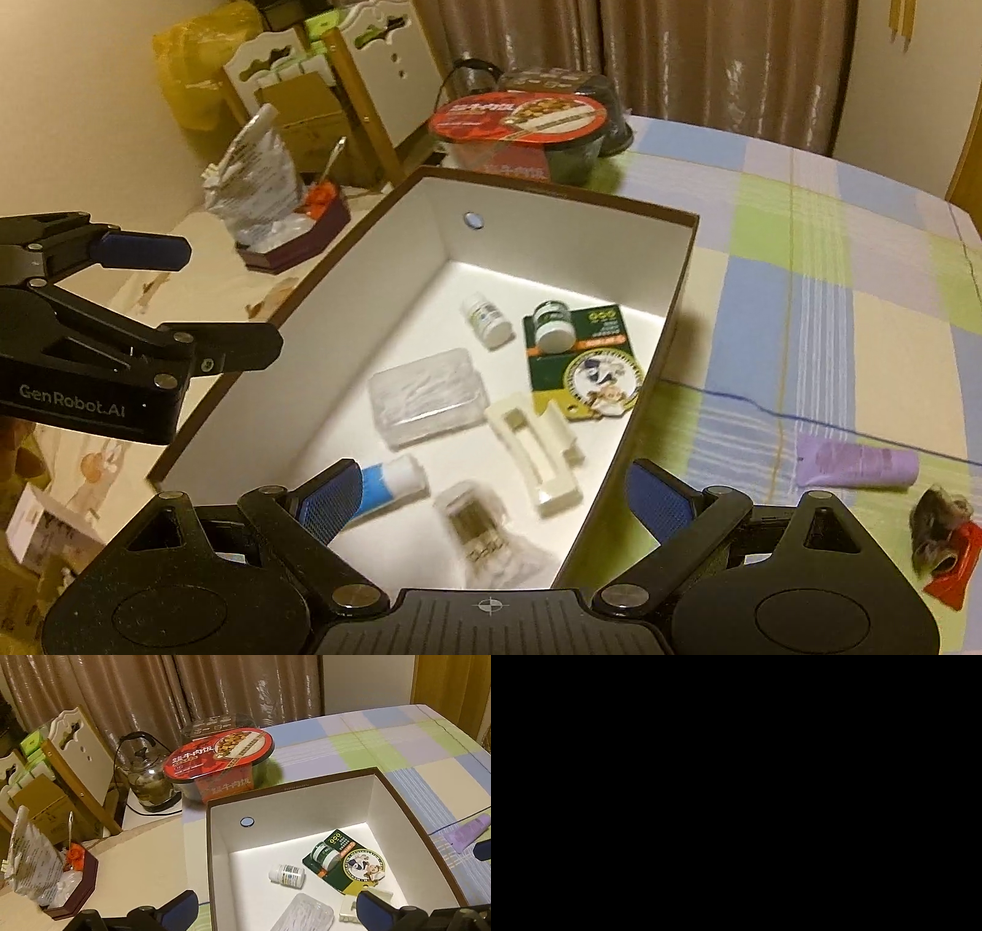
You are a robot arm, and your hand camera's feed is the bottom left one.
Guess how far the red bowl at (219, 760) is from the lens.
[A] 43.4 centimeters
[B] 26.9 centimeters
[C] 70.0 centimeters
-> [A] 43.4 centimeters
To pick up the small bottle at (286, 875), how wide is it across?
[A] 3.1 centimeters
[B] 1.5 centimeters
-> [A] 3.1 centimeters
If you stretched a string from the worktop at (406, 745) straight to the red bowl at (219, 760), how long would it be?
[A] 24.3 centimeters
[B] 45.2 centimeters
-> [B] 45.2 centimeters
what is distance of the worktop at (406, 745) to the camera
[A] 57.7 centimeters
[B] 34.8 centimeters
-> [A] 57.7 centimeters
